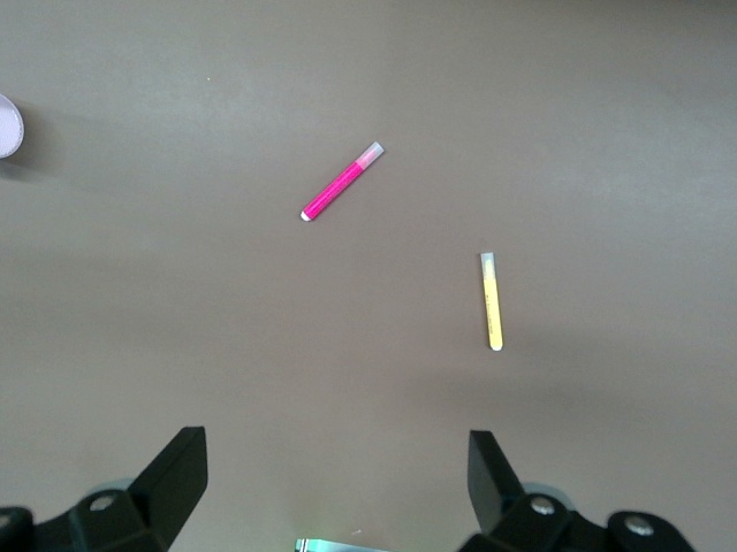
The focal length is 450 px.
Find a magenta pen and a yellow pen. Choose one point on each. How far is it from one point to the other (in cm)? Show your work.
Magenta pen: at (370, 155), depth ≈ 56.0 cm
Yellow pen: at (487, 258), depth ≈ 58.3 cm
Difference in the image plane ≈ 20.0 cm
Depth difference = 58.3 − 56.0 = 2.3 cm
Distance = √(difference in the image plane² + depth difference²) = √(20.0² + 2.3²) = 20.1 cm
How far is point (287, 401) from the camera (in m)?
0.625
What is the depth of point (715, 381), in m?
0.608
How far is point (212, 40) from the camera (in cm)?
54.6
